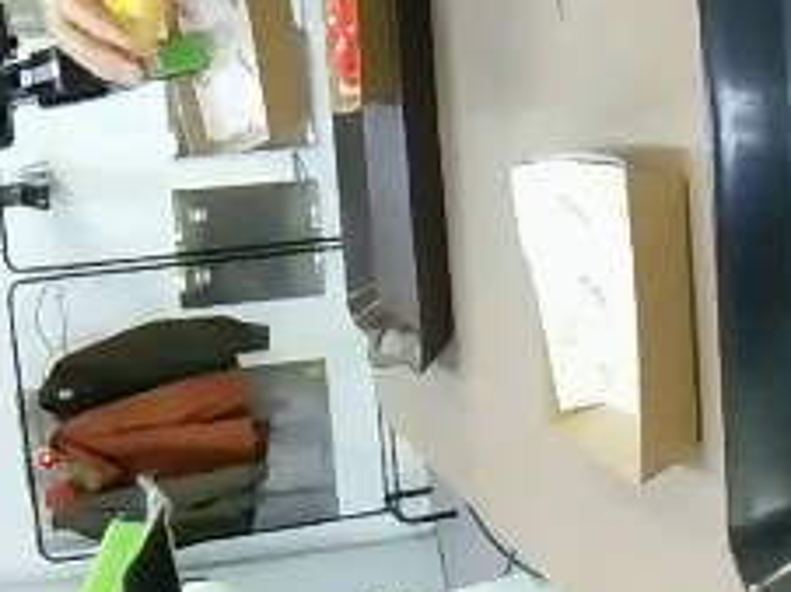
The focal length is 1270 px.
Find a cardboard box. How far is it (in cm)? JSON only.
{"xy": [638, 194], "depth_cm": 54.3}
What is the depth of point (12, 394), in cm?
415.1
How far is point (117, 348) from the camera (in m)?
3.988
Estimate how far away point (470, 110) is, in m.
0.843
